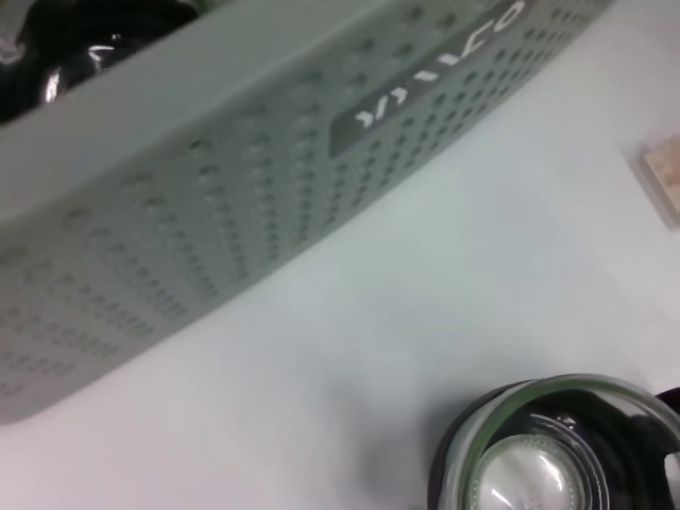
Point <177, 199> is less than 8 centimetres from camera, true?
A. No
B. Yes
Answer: A
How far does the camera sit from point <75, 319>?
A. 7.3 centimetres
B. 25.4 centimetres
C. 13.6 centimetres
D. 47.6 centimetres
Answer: C
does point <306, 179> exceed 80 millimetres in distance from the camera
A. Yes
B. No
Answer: A
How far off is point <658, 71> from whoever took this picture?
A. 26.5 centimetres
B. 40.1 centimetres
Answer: A
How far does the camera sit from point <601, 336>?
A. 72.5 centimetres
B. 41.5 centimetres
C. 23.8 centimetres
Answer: C
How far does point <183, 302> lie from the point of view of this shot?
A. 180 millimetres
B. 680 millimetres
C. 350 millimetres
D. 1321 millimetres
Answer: A
